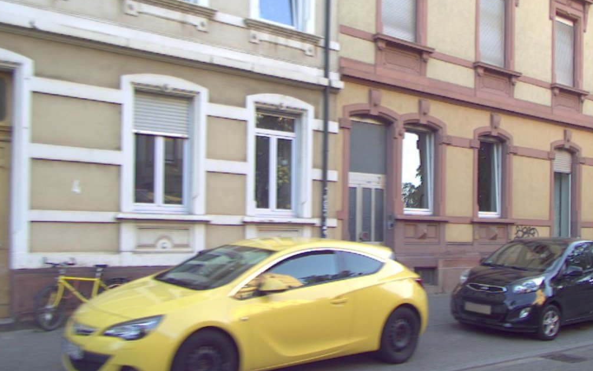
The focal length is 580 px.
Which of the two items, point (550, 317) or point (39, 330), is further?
point (550, 317)

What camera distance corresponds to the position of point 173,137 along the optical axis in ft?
36.7

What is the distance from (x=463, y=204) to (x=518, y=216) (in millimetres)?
2283

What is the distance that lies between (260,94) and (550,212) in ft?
33.2

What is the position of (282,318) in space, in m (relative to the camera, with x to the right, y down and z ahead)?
(-0.14, 1.30, 5.84)

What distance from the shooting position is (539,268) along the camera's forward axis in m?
8.66

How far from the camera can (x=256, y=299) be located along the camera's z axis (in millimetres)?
5686

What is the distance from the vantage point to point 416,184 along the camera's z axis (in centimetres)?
1554

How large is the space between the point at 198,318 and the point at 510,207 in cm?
1231

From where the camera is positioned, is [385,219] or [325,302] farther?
[385,219]

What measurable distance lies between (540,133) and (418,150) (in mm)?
3832

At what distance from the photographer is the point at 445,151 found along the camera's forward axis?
1418 cm

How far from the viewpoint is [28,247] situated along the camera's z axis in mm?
8715

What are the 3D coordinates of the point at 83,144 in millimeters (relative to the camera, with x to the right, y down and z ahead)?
(-3339, -618, 9241)

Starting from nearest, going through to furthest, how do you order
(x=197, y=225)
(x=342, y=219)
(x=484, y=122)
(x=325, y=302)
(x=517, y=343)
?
1. (x=325, y=302)
2. (x=517, y=343)
3. (x=197, y=225)
4. (x=342, y=219)
5. (x=484, y=122)

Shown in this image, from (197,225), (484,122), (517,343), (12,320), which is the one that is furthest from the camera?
(484,122)

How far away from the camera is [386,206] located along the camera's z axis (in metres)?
13.2

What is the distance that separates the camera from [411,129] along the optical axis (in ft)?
51.6

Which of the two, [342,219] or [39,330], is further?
[342,219]

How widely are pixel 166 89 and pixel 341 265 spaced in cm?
531

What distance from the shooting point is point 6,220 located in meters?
8.78

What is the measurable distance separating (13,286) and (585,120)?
1605 cm

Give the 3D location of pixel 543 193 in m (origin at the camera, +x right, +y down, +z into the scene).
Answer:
(7.03, 0.22, 16.44)
